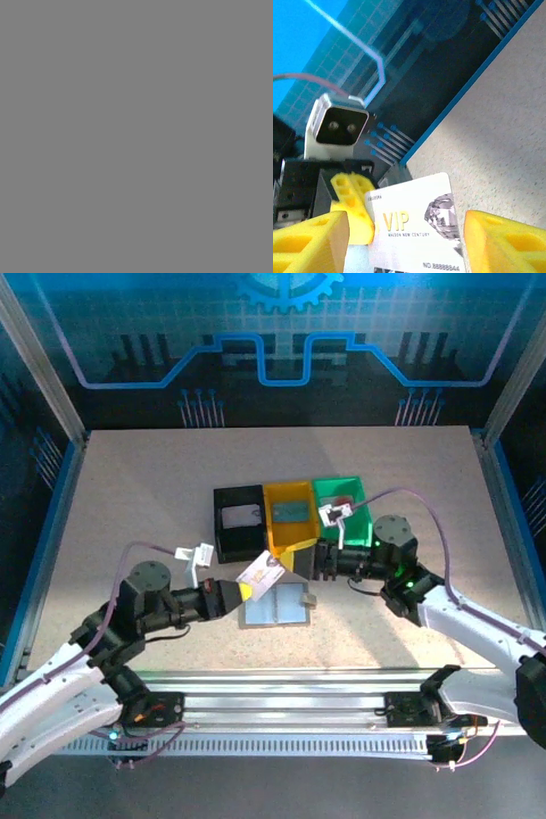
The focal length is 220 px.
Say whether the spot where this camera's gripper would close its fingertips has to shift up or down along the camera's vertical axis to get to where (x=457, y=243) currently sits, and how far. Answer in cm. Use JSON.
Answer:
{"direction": "down", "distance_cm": 1.8}

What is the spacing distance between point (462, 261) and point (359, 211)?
8.8 cm

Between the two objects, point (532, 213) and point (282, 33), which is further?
point (282, 33)

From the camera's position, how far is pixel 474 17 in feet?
2.174

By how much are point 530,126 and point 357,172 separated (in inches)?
13.09

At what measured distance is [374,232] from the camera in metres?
0.162

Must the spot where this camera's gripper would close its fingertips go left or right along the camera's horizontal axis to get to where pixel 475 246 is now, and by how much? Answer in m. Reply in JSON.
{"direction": "right", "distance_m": 0.025}

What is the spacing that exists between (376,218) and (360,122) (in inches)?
3.45

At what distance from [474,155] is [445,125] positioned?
0.625 feet

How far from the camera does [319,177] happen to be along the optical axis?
0.617 ft

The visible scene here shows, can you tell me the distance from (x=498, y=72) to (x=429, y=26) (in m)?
0.236

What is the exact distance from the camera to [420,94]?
71.2 centimetres

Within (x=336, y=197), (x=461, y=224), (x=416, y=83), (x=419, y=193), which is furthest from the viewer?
(x=416, y=83)

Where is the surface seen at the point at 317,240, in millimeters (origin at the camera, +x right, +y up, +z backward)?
(-28, -31, -65)

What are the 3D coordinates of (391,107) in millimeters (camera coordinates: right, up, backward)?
(-56, 91, -708)

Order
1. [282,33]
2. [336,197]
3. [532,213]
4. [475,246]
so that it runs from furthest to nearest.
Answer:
[282,33], [532,213], [336,197], [475,246]

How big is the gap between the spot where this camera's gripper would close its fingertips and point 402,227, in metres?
0.053

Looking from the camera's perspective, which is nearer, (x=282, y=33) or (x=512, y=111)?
(x=512, y=111)

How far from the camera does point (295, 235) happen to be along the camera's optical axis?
0.069m

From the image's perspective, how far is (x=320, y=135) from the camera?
19.5 centimetres

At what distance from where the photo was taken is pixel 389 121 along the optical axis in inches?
28.44

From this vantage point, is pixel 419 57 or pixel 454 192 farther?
pixel 419 57

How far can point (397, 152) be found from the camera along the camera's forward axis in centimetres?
76.8

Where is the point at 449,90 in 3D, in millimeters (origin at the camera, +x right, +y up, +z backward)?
(128, 148, -727)

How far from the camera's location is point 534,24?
59.1 centimetres

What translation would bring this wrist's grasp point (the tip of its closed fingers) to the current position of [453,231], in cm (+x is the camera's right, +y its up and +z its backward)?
(2.4, -1.3, -2.1)

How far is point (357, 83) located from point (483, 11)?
0.429m
